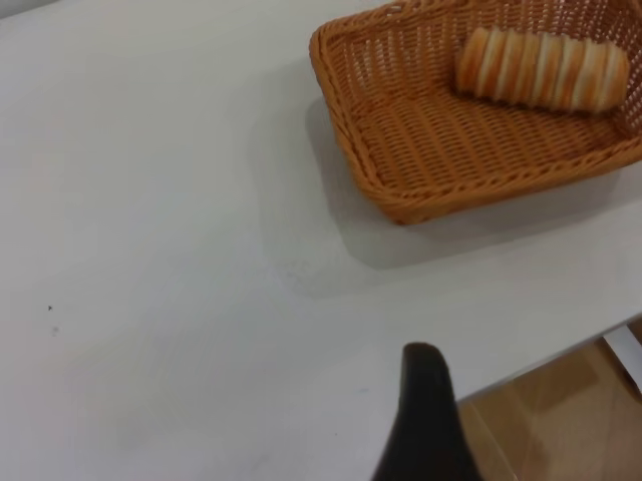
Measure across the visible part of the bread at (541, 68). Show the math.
Actual size ≈ 6.4 cm
Edge pixels: (536, 106), (547, 32)
Apparent size = √((547 - 536)² + (106 - 32)²) = 75 px
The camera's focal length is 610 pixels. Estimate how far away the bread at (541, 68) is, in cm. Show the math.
Depth = focal length × actual size / apparent size = 610 × 6.4 / 75 = 52.1 cm
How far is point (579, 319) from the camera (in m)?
0.497
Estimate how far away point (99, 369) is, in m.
0.483
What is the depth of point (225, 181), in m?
0.566
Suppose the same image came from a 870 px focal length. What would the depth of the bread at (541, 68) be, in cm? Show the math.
Depth = focal length × actual size / apparent size = 870 × 6.4 / 75 = 74.2 cm
